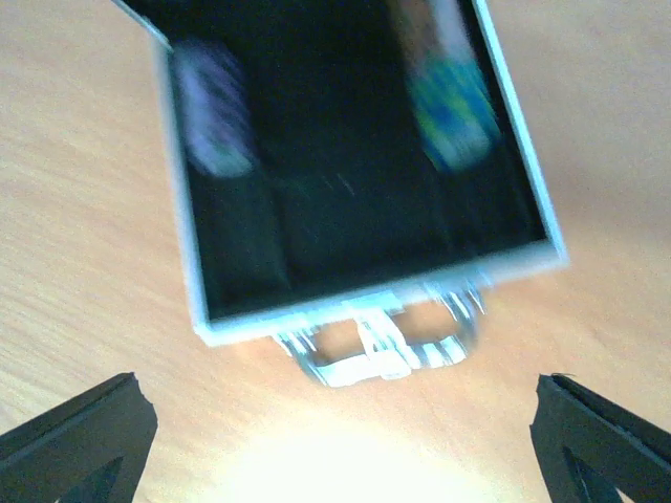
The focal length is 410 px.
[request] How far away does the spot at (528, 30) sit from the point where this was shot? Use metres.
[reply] I'd estimate 0.263 m.
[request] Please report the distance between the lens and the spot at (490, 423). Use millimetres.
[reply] Looks like 233 mm.
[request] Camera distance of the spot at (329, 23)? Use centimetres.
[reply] It's 26.8 cm away.
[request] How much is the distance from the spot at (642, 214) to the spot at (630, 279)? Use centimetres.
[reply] It's about 3.9 cm.
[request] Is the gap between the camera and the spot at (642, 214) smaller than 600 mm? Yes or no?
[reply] Yes
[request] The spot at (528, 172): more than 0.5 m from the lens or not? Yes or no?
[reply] No
